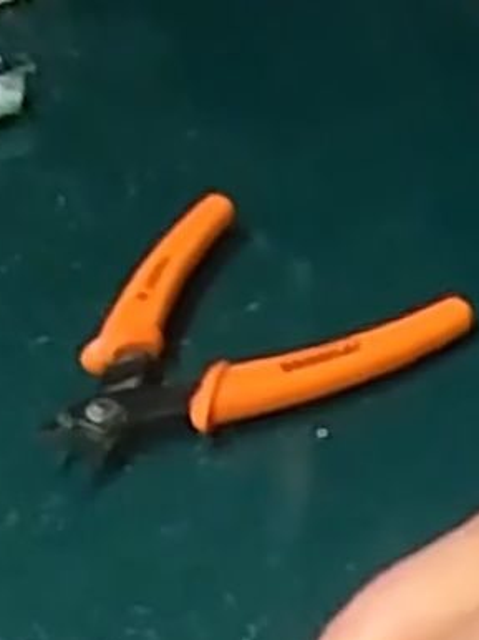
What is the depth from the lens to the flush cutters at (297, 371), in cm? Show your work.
Opposite edges: (52, 428), (470, 303)
True size across the view ≈ 12.3 cm
Size in the image = sqrt((470 - 52)^2 + (428 - 303)^2) = 436 px
Focal length ≈ 1280 px
Depth = focal length * true size / size in the image = 1280 * 12.3 / 436 = 36.1 cm
